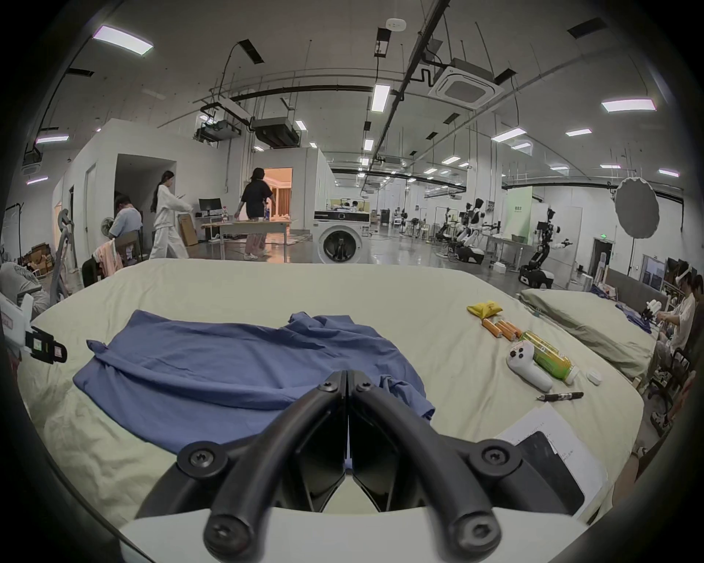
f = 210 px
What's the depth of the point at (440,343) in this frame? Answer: roughly 1.4 feet
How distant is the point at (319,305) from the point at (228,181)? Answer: roughly 23.1 feet
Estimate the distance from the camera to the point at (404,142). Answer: roughly 25.0 feet
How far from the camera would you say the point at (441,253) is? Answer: roughly 17.2 feet
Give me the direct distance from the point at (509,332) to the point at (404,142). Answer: roughly 31.9 feet
